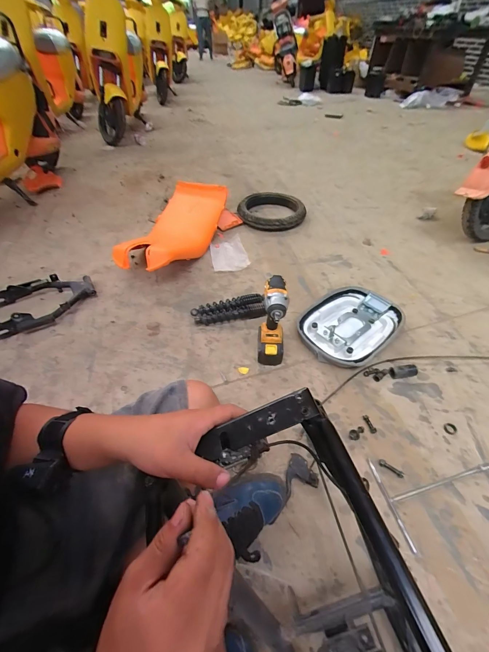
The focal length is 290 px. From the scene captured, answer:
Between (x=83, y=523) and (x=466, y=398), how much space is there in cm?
96.0

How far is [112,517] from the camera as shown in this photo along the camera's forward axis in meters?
0.403

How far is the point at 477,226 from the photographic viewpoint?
1.382 m

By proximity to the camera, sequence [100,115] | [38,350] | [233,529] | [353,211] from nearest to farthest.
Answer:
[233,529] → [38,350] → [353,211] → [100,115]

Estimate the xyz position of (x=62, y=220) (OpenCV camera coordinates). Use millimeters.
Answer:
(-930, -539, 1459)

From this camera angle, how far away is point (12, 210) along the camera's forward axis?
1553 millimetres

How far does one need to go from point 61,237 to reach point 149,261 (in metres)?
0.657

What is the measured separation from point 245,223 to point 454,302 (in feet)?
3.305

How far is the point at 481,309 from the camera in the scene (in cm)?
108.9

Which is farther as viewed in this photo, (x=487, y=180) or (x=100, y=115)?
(x=100, y=115)

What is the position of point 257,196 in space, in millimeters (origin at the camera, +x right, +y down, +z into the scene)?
(74, -743, 1633)

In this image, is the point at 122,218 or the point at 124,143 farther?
the point at 124,143

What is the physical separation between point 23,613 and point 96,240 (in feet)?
4.383

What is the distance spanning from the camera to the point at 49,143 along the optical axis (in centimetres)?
167.7

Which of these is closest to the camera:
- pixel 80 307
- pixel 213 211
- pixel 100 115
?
pixel 80 307

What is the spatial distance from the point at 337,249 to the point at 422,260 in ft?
1.240

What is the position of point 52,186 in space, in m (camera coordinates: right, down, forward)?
(-1.179, -0.858, 1.748)

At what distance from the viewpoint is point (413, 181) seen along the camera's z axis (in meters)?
1.973

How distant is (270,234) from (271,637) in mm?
1393

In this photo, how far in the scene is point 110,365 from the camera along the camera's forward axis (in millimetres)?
888

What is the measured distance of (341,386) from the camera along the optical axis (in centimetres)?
85.1

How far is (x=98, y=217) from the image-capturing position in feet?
4.923

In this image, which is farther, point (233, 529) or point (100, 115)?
point (100, 115)
